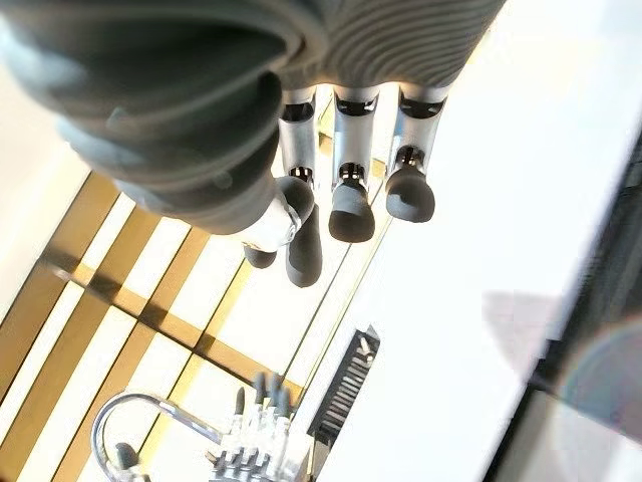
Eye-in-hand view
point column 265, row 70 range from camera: 61 mm.
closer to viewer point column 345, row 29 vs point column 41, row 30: Point column 41, row 30.
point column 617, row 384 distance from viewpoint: 180 mm.
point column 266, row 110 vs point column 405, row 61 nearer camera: Point column 266, row 110.
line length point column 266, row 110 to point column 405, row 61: 51 mm.
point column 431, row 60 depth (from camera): 90 mm.
